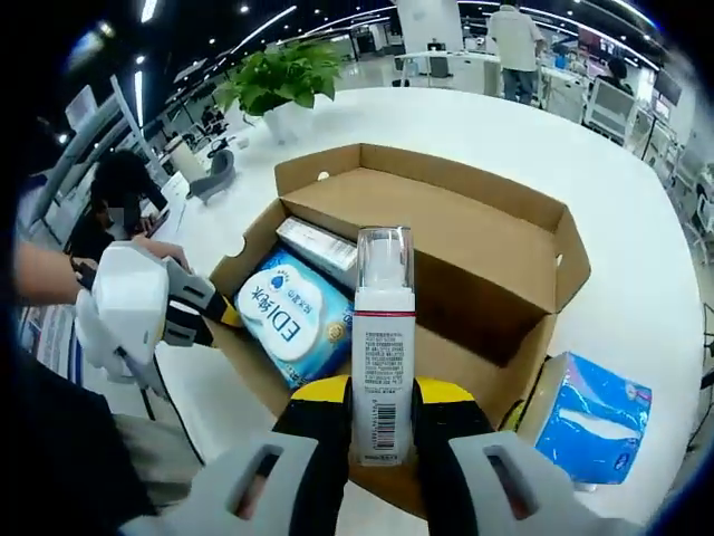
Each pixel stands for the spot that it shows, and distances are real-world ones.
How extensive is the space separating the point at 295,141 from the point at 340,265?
0.576m

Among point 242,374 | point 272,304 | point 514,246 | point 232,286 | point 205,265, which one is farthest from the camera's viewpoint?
point 205,265

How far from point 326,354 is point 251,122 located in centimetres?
142.1

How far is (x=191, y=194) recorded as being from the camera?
0.599m

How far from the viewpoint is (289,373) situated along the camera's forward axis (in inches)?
7.02

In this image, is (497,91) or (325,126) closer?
(325,126)

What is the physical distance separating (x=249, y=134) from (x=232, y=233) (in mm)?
782

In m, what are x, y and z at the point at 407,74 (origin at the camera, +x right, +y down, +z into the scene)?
(0.586, -3.555, 3.071)

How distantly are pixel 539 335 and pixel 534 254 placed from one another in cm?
8.7

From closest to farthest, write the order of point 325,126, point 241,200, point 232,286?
point 232,286 < point 241,200 < point 325,126

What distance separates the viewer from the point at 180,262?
0.163 m

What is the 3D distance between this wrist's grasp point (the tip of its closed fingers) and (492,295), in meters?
0.084

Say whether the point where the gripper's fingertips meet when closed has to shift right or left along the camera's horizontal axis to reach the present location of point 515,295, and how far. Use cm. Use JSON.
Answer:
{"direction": "right", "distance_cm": 8.1}

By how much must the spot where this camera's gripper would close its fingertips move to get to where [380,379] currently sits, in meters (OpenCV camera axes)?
(-0.009, -0.009, -0.033)

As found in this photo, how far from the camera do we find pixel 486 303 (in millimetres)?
159

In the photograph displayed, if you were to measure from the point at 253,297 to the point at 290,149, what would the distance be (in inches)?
20.38

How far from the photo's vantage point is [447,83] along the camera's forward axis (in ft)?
8.908

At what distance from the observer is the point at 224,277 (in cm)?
22.1

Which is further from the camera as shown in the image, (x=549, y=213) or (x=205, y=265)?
(x=205, y=265)

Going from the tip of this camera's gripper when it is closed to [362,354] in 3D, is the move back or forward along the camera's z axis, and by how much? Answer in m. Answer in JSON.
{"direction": "back", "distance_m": 0.031}

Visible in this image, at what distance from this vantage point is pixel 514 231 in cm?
20.6

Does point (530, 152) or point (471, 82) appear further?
point (471, 82)

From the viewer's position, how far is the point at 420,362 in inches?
8.21

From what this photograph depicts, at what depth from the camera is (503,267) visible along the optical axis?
0.511 ft

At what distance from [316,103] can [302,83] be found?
51.3 centimetres

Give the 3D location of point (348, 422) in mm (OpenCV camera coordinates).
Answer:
(-11, 62, 82)

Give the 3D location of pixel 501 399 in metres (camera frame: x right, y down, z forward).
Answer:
(0.089, 0.089, 0.130)
